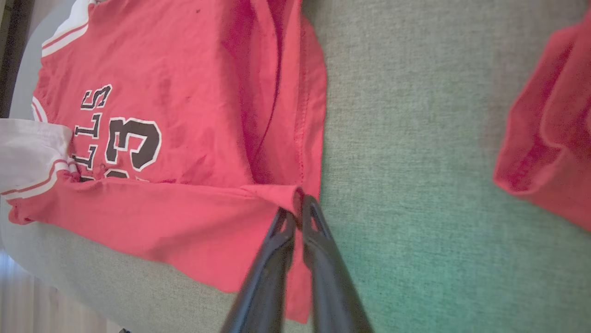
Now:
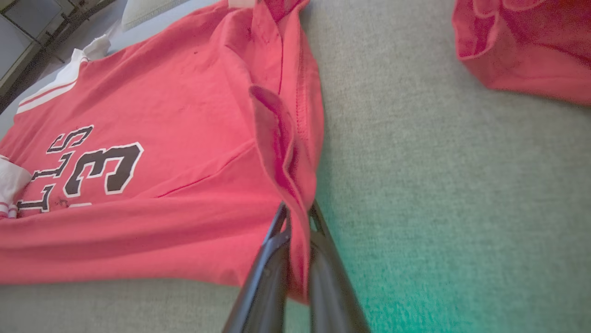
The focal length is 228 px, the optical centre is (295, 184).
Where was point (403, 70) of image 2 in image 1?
[431, 146]
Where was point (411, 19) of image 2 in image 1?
[466, 52]
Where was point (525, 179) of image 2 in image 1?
[511, 310]
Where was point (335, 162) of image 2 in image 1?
[336, 241]
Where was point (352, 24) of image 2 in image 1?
[384, 44]
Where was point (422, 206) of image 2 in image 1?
[407, 304]
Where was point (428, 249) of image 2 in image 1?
out of view
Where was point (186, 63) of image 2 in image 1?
[186, 66]
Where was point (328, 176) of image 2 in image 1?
hidden
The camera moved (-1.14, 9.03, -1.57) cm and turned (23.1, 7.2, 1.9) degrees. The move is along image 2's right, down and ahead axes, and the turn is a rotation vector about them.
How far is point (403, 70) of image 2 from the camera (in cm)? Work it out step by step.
Match in image 1: (431, 146)
Lens distortion: small
With the camera's turn undone = (431, 146) rotated by (-23.1, -7.2, -1.9) degrees = (396, 235)
Parallax in y = 235 - 70 = 165 px
Pixels from centre = 235 - 184 = 51 px
Depth = (focal length × move down - pixels from centre × move ahead) / parallax = (228 × 9.03 - 51 × (-1.57)) / 165 = (2058.84 - (-80.07)) / 165 = 2138.91 / 165 = 13.0 cm
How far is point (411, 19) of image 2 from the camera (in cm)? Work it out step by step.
Match in image 1: (466, 52)
Lens distortion: small
With the camera's turn undone = (466, 52) rotated by (-23.1, -7.2, -1.9) degrees = (405, 157)
Parallax in y = 157 - 19 = 138 px
Pixels from centre = 157 - 184 = -27 px
Depth = (focal length × move down - pixels from centre × move ahead) / parallax = (228 × 9.03 - (-27) × (-1.57)) / 138 = (2058.84 - 42.39) / 138 = 2016.45 / 138 = 14.6 cm
